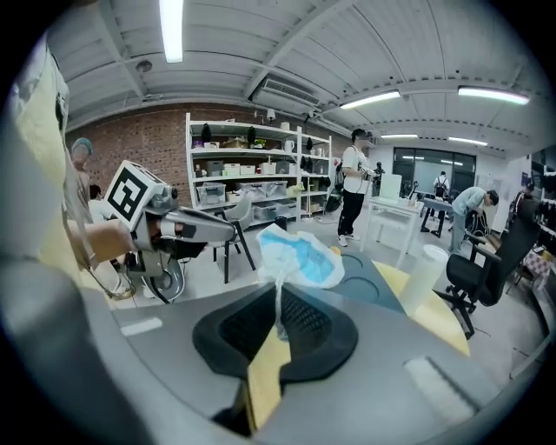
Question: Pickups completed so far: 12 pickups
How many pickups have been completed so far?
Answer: So far, 12 pickups have been completed.

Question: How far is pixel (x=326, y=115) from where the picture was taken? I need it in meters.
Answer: 3.15 metres

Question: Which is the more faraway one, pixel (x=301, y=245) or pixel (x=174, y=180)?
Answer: Pixel (x=174, y=180)

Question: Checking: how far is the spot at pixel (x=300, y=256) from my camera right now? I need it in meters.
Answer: 0.11 metres

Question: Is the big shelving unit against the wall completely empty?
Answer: No, its shelves are filled with bins and other items.

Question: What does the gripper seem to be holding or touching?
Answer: A crumpled white and blue item

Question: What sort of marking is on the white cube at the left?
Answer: A black-and-white square marker pattern

